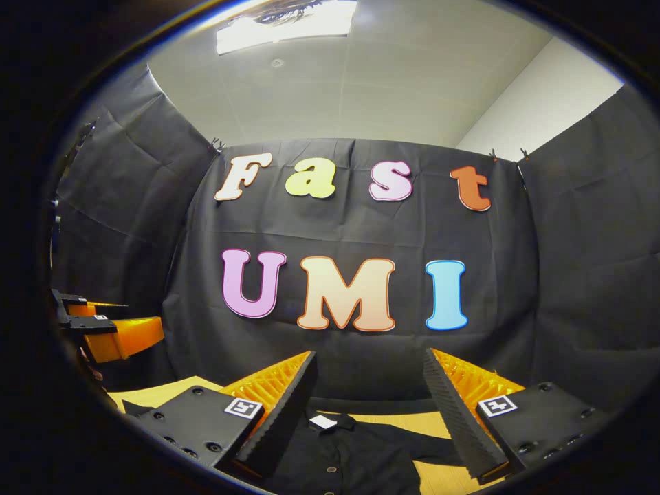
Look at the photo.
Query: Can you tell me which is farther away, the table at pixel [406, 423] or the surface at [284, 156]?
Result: the surface at [284, 156]
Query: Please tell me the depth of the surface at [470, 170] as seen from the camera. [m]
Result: roughly 0.969 m
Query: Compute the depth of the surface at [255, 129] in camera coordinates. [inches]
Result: roughly 94.9 in
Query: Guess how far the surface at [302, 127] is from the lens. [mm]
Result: roughly 2445 mm
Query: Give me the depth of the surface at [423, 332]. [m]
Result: roughly 0.716 m
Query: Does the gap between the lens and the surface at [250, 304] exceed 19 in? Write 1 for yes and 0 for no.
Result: 1
